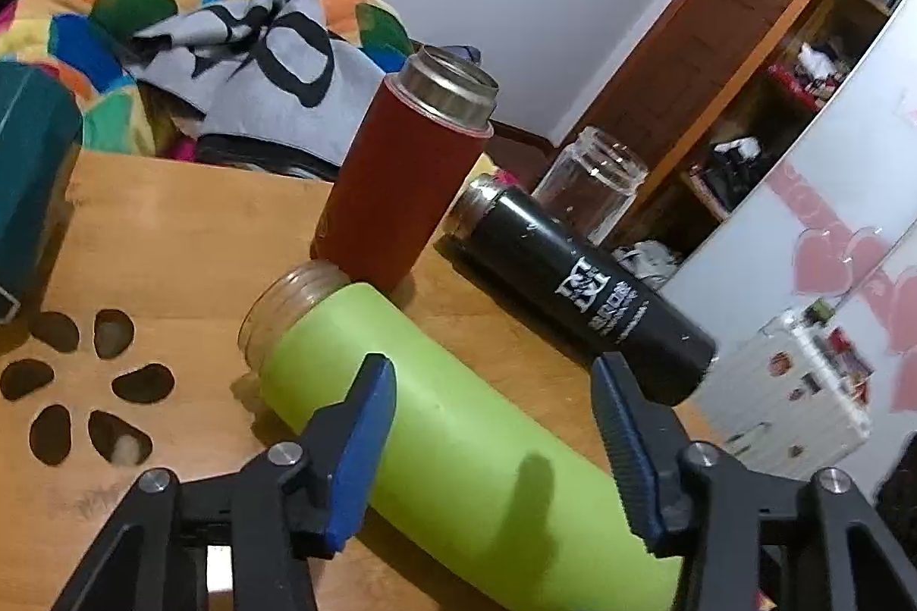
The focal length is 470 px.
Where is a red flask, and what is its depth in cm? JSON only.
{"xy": [405, 182], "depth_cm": 21.5}
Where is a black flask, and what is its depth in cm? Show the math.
Position in the image: (587, 288)
Edges: (552, 327), (607, 254)
Apparent size = √((607 − 552)² + (327 − 254)²) = 91 px
Actual size ≈ 6.3 cm
Depth = focal length × actual size / apparent size = 470 × 6.3 / 91 = 32.5 cm
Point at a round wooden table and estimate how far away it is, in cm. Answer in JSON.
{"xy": [193, 227], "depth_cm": 21.3}
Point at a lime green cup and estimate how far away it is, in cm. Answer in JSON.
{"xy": [466, 462], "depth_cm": 13.2}
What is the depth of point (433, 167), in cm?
21.3
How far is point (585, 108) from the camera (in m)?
2.611
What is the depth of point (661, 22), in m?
2.252
